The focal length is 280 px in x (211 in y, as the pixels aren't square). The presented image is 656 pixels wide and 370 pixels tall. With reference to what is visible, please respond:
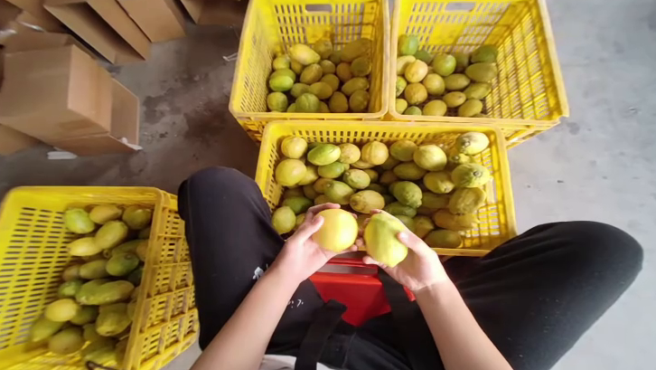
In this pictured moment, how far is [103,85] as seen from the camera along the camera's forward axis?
777 millimetres

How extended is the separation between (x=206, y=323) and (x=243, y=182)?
0.255 meters

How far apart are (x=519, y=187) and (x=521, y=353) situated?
2.095 ft

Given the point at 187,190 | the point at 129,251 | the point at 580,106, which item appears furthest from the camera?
the point at 580,106

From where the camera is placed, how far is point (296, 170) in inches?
24.79

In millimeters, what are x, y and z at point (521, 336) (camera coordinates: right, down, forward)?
(214, 223, 312)

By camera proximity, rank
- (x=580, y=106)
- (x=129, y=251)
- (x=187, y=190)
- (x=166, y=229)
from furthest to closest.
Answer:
(x=580, y=106) > (x=129, y=251) > (x=166, y=229) > (x=187, y=190)

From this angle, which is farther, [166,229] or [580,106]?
[580,106]

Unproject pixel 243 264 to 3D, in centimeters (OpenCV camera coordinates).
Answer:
(-11.1, 13.8, 35.3)

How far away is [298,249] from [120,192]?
49.1 cm

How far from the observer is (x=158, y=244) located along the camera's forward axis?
0.556m

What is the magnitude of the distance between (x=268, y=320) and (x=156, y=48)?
1.236 metres

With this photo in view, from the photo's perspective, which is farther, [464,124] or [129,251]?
[129,251]

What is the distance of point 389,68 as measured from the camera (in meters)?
0.643

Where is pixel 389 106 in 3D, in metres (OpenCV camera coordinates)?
(0.127, -0.216, 0.610)

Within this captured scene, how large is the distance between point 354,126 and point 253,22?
45.6 centimetres

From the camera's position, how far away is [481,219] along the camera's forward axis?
0.604 m

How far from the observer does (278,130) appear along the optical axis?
64.4 centimetres

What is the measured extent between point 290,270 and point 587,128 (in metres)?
1.028

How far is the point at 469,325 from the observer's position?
318mm

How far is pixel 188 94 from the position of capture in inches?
37.33

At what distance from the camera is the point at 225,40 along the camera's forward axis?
1.044 m

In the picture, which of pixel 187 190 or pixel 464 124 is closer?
pixel 187 190
